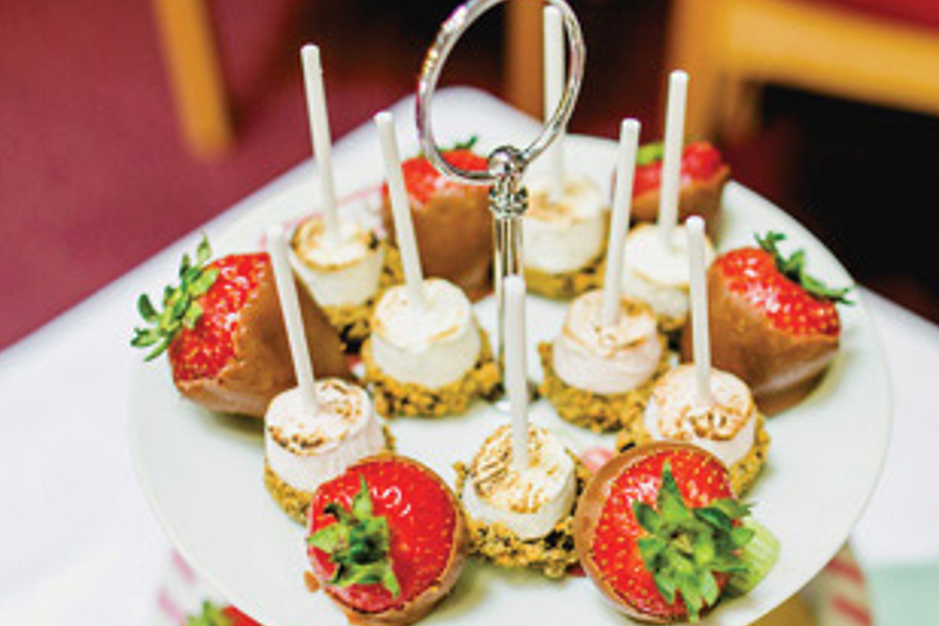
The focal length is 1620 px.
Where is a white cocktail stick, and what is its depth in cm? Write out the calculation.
Location: (621, 220)
Edge pixels: (609, 326), (633, 116)
Size in pixels = sqrt((633 - 609)^2 + (326 - 116)^2) = 211 px
Real size ≈ 5.2 cm
Distance = focal length * real size / size in pixels = 1620 * 5.2 / 211 = 39.9 cm
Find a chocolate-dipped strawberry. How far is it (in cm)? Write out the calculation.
Location: (232, 332)
Edge pixels: (141, 296), (344, 375)
Size in pixels = sqrt((344 - 141)^2 + (375 - 296)^2) = 218 px
Real size ≈ 5.4 cm
Distance = focal length * real size / size in pixels = 1620 * 5.4 / 218 = 40.1 cm
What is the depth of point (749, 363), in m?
0.417
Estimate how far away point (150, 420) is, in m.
0.412
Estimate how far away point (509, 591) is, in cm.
38.6
